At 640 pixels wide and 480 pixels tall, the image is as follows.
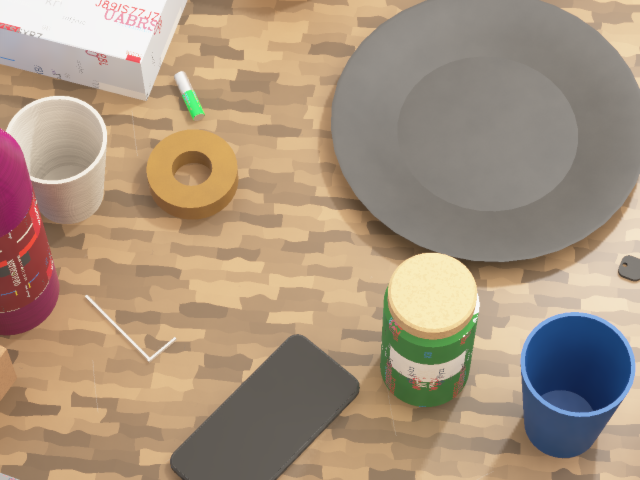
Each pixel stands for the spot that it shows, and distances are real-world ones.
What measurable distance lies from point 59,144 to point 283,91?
0.190 m

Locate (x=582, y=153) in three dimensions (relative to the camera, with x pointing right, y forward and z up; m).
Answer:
(0.210, 1.523, 0.069)

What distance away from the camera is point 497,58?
61.72 inches

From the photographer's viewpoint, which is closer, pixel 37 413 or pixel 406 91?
pixel 37 413

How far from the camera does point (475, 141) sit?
1.531 metres

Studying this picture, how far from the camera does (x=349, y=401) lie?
1422mm

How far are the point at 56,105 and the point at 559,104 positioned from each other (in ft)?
1.329

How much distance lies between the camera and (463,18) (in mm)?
1574

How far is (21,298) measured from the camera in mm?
1411

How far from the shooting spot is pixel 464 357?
1368mm

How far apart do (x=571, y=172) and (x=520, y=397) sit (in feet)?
0.650

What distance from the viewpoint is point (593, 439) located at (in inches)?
54.40

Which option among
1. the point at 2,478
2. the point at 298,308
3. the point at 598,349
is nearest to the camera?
the point at 2,478

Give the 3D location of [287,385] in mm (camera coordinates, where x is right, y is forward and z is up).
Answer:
(-24, 1426, -109)

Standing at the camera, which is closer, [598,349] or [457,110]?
[598,349]

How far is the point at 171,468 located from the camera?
1.403 metres

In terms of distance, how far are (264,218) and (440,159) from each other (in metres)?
0.149
